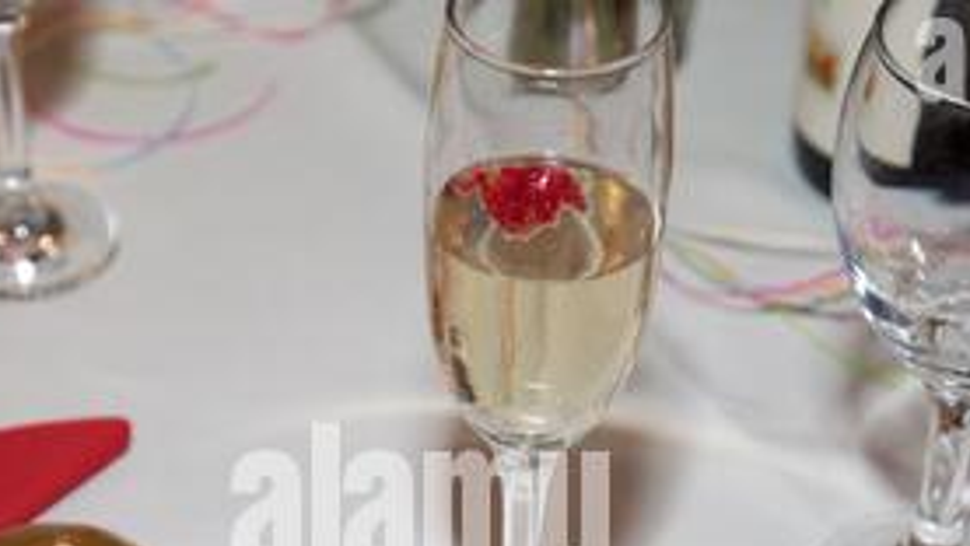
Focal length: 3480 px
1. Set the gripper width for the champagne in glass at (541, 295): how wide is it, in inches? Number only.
2.0
